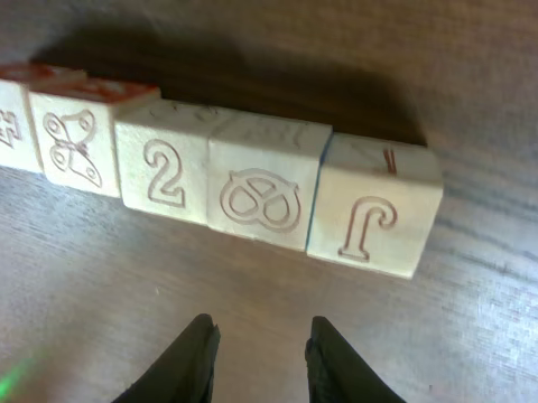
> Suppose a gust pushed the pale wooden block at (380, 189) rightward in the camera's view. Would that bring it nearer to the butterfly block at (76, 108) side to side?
no
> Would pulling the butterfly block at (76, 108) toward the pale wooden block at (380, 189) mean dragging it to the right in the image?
yes
